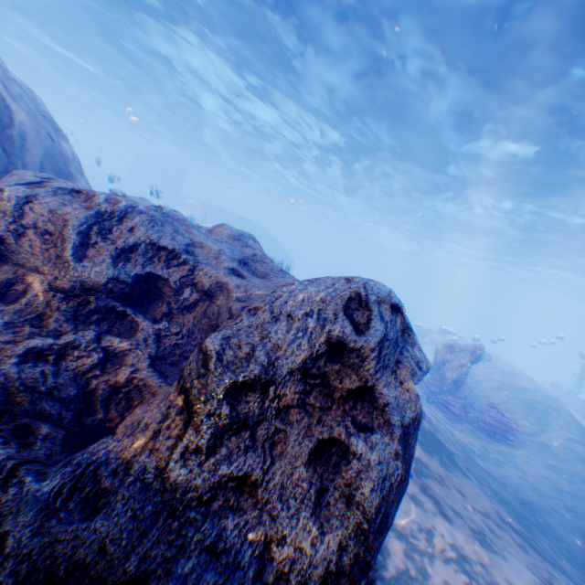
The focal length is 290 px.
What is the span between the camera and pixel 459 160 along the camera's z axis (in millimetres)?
17750

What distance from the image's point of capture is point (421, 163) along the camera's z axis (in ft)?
65.0

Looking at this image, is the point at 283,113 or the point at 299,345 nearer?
the point at 299,345

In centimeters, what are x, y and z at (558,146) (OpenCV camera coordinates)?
(1230, -673, 1350)

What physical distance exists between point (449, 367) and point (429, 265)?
57.1 meters

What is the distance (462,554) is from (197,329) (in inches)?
163

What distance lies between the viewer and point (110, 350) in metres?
2.41

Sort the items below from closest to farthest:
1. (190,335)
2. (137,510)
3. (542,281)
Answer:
1. (137,510)
2. (190,335)
3. (542,281)

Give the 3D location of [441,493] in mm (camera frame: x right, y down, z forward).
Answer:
(2263, 3038, 4430)

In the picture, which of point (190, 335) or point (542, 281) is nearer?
point (190, 335)

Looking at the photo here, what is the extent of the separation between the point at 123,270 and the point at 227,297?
1.02m

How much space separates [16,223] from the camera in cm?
252

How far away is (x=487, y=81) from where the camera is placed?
37.5 feet

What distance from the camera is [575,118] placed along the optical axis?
11.6 meters

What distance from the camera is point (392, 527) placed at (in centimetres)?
353

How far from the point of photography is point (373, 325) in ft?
6.91

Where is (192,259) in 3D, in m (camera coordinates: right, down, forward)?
(-1.13, -0.38, 3.30)

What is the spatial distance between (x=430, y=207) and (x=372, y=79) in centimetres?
1707

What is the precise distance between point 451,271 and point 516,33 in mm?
58760

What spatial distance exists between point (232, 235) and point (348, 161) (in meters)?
22.5

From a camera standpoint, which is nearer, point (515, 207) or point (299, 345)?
point (299, 345)

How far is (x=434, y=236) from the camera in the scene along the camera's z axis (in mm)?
37656

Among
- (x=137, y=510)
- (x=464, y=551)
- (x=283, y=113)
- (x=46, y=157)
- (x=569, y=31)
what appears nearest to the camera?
(x=137, y=510)
